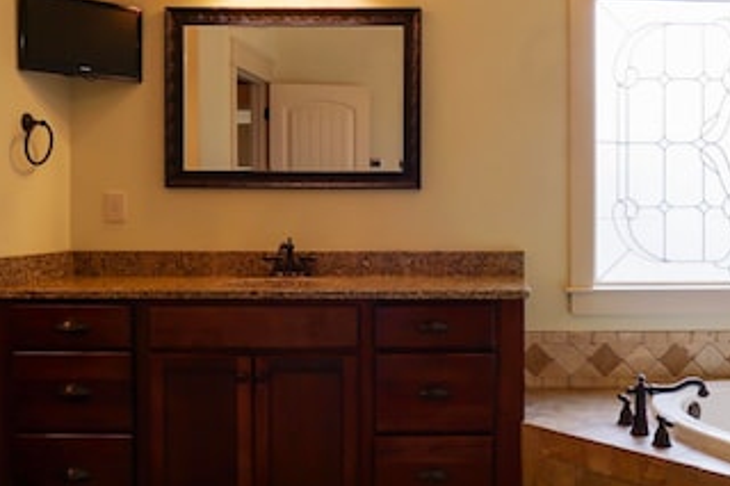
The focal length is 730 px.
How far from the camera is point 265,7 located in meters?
2.87

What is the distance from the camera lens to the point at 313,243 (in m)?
2.93

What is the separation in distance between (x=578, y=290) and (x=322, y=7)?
1475mm

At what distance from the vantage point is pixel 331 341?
2457mm

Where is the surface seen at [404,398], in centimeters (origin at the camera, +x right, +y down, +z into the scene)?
(14, 50, 243)

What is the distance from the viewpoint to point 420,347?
2412 mm

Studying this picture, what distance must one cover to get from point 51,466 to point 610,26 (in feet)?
8.22

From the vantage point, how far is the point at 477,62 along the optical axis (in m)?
2.75

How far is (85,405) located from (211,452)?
440 millimetres

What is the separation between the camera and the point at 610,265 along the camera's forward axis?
276 cm

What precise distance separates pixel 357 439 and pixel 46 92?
1.71m

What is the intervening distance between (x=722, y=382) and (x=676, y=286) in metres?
0.39

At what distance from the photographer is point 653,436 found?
2.11m

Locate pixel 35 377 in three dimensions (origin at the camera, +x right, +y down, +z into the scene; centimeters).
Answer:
(-104, 43, 266)

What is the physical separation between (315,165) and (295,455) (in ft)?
3.47

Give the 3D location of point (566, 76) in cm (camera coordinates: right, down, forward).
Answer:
(78, -64, 268)

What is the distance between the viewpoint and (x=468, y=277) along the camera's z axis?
9.04 feet

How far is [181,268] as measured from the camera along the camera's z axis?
3.01m
